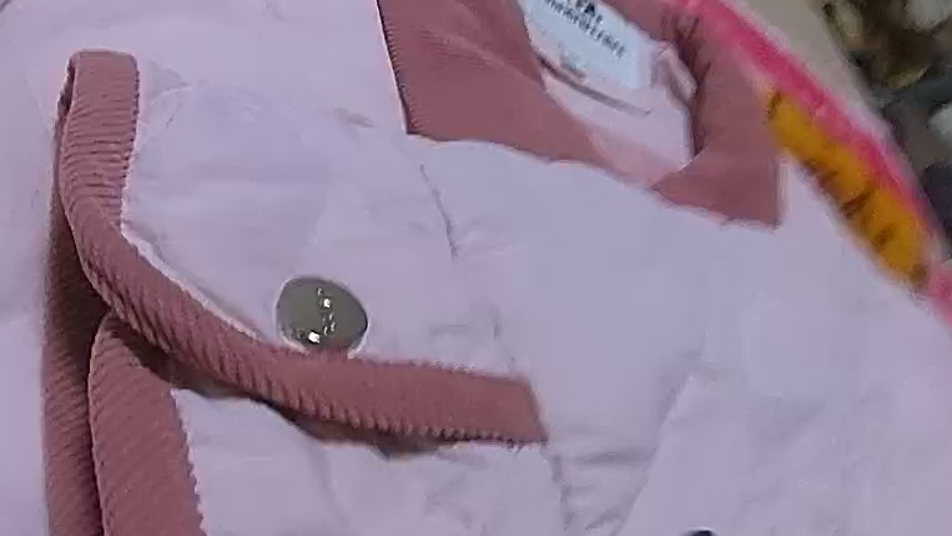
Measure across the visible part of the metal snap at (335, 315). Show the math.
Real size ≈ 1.4 cm
Opposite edges: (276, 308), (367, 320)
Apparent size = √((367 − 276)² + (320 − 308)²) = 92 px
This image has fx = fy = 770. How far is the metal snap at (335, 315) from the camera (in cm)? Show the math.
Depth = focal length × real size / apparent size = 770 × 1.4 / 92 = 11.7 cm
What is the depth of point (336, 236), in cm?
12.2
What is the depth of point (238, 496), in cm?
9.5
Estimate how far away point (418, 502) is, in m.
0.108
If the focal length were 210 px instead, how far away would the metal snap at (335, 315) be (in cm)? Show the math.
Depth = focal length × real size / apparent size = 210 × 1.4 / 92 = 3.2 cm
